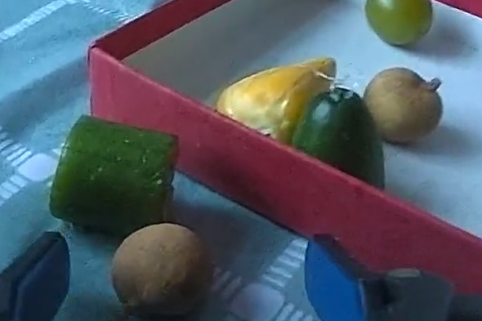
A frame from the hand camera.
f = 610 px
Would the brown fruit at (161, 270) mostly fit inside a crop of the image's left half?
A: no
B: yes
B
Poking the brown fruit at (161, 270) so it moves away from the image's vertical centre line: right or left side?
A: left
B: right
B
